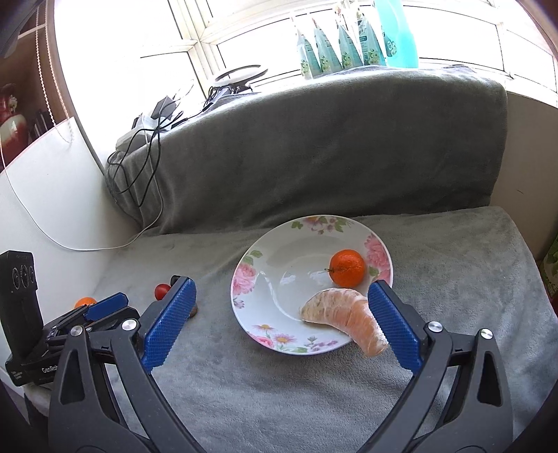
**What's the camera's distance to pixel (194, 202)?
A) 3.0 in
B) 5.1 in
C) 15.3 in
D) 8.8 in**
C

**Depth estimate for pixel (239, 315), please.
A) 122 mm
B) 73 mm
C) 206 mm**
C

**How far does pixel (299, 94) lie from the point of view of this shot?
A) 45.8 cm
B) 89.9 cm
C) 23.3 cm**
C

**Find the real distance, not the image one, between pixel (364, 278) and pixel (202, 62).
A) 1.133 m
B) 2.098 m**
A

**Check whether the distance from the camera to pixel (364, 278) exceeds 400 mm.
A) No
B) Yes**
A

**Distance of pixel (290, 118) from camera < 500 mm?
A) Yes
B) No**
A

